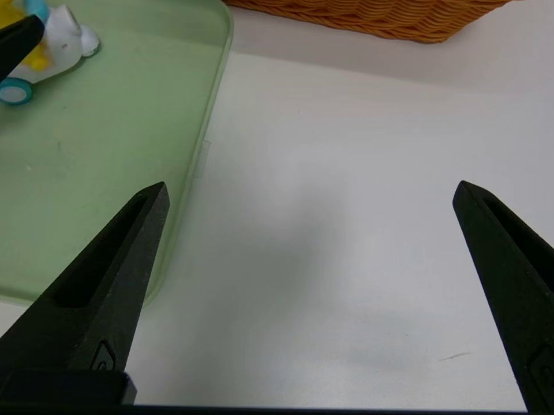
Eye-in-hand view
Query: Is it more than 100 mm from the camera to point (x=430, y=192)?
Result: yes
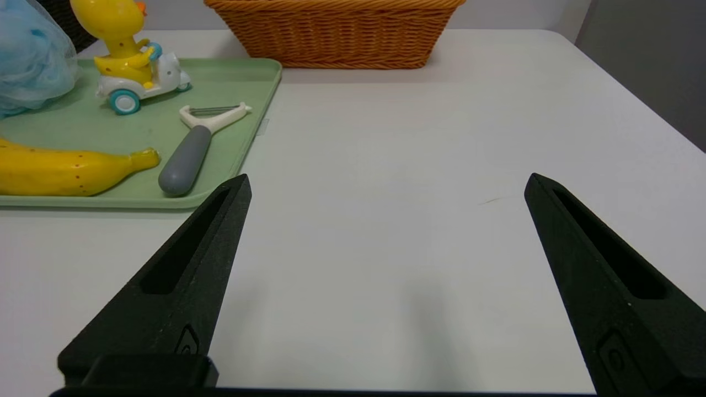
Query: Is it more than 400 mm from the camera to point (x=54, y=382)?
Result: no
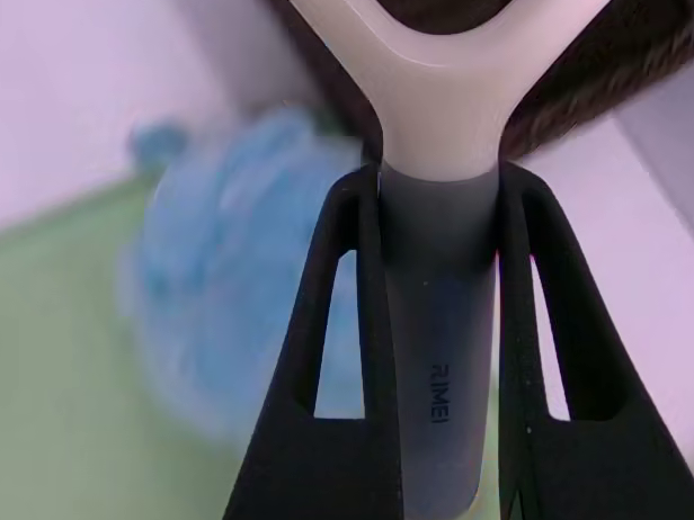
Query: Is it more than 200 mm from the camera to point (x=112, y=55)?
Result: yes
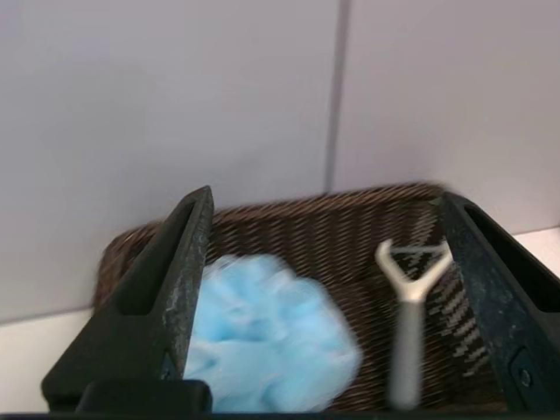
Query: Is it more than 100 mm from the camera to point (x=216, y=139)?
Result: yes
